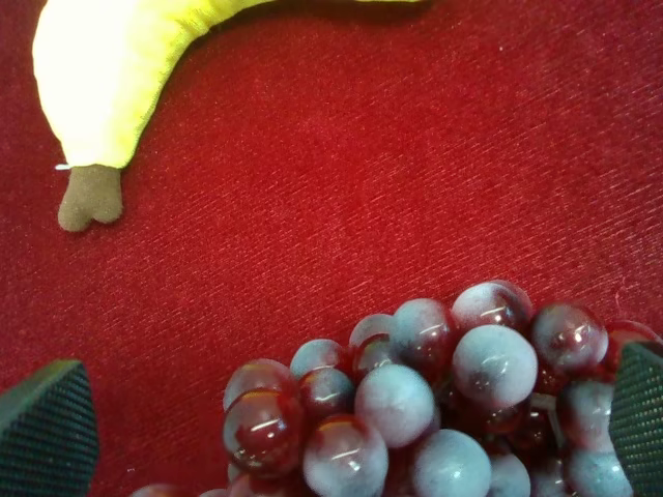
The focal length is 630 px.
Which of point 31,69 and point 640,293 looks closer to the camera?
point 640,293

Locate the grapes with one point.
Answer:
(435,383)

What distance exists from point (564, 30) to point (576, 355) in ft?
0.370

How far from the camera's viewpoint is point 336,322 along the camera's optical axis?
209 millimetres

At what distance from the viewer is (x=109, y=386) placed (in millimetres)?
238

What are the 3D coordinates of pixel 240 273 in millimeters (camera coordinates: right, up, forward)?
(-34, -8, 227)

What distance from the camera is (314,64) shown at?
232 millimetres

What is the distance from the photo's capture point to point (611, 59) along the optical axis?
192 millimetres

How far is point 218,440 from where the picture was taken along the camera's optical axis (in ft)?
0.714

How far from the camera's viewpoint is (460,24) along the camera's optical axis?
0.701 feet

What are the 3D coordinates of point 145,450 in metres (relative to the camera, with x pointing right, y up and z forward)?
(-0.067, -0.071, 0.226)

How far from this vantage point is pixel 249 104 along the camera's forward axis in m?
0.240

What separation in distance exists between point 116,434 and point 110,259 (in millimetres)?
67

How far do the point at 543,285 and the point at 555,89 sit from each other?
6.1 centimetres

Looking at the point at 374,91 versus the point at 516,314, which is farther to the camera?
the point at 374,91

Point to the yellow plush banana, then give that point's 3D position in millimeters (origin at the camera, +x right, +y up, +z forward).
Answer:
(115, 83), at (-80, 61, 232)

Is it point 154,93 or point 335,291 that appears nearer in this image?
point 335,291

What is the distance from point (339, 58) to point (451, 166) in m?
0.060

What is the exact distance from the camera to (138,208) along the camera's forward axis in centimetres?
25.0
